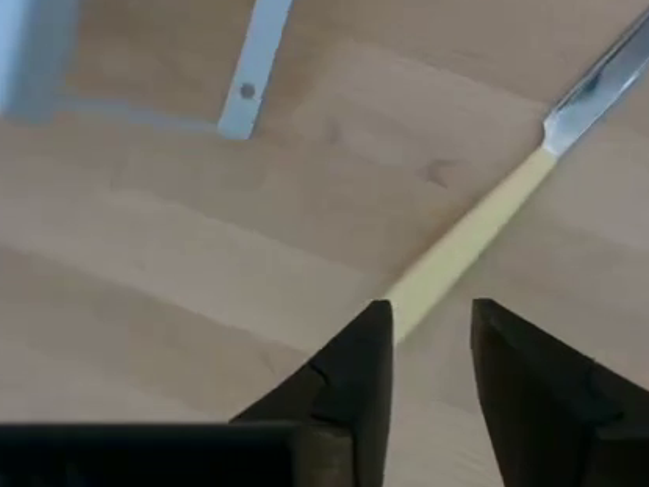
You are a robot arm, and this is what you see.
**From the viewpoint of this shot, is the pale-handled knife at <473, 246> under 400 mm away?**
yes

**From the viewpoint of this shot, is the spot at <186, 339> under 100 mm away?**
no

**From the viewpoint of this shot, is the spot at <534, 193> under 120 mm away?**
no

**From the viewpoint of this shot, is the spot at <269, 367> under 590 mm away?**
yes

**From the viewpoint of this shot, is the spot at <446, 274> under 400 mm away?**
yes

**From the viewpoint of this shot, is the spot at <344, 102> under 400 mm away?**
yes

